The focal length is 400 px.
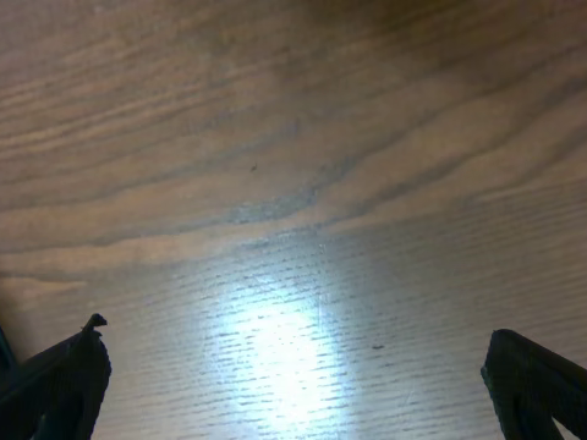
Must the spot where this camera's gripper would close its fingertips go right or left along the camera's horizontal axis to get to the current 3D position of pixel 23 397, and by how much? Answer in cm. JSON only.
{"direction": "left", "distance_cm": 4.6}

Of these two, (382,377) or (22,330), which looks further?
(22,330)

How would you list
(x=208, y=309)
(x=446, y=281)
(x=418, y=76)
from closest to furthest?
(x=418, y=76) → (x=446, y=281) → (x=208, y=309)

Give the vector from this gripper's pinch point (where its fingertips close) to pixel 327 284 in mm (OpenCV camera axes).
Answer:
(18, -1, 115)

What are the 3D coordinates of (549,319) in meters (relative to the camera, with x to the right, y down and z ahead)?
(0.130, 0.051, 0.199)

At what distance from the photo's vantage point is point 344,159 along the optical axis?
0.636 ft

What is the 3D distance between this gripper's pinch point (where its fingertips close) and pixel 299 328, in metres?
0.13

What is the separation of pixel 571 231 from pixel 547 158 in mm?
38

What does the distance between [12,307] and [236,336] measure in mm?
140

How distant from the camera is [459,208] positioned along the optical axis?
7.57 inches

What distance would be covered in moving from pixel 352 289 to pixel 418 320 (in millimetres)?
39

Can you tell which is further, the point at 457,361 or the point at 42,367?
the point at 457,361

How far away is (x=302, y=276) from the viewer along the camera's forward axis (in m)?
0.21

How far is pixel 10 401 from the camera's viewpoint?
0.210ft

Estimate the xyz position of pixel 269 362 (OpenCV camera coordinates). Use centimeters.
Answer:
(-1.3, 8.1, 22.5)

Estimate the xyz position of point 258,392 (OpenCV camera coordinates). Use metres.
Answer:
(-0.020, 0.101, 0.231)

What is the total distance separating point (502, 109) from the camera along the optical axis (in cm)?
18.0

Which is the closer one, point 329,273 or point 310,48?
point 310,48

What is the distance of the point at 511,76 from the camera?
0.18 meters

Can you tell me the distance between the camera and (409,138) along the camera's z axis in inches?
7.39

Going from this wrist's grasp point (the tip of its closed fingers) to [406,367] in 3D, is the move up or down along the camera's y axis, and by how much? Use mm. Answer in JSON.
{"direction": "down", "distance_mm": 46}

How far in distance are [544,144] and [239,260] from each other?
0.520 ft

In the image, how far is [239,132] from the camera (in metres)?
0.20

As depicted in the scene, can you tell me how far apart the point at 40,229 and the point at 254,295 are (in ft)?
0.42

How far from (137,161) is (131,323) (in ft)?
0.31

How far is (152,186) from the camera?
0.687ft

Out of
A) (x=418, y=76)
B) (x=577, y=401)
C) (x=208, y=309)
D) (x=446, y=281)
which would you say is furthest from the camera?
(x=208, y=309)
